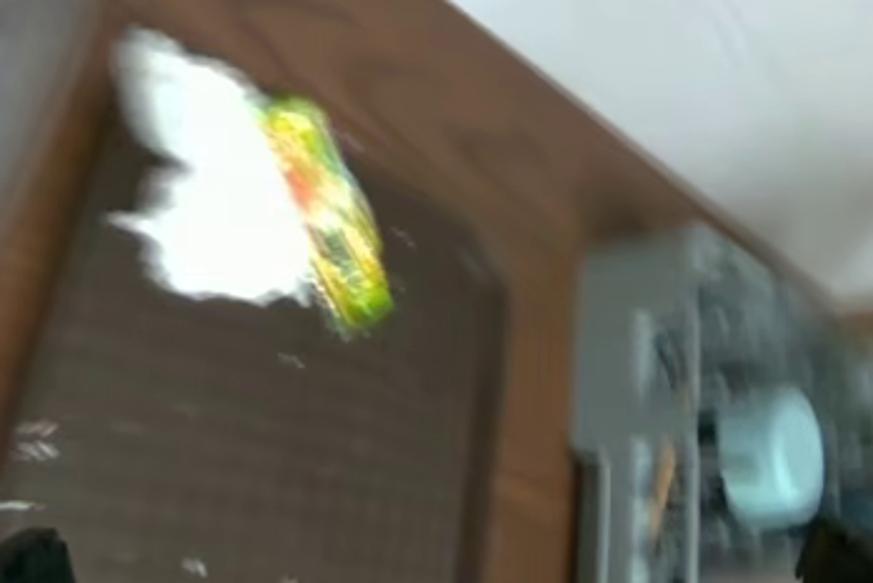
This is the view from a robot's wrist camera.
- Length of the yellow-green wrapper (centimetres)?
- 14.2 centimeters
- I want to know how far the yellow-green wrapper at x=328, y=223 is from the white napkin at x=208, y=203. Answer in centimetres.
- 7.5 centimeters
